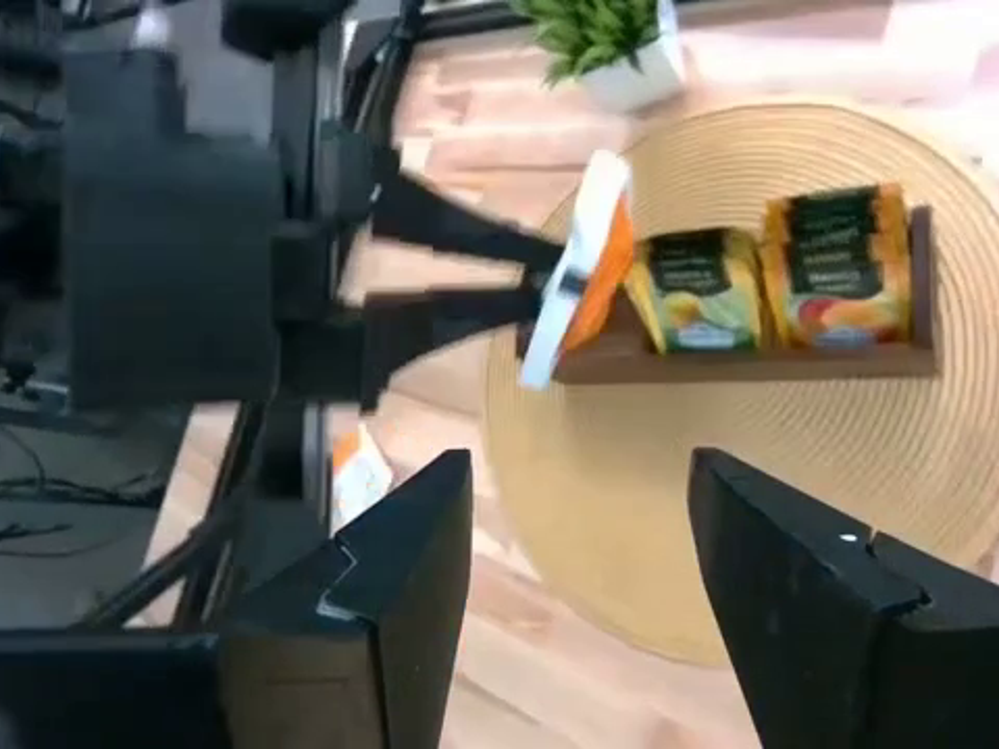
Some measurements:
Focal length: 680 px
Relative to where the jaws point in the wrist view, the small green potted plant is four inches up.
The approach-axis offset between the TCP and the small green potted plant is fifteen inches.
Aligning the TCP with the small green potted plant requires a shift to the right.
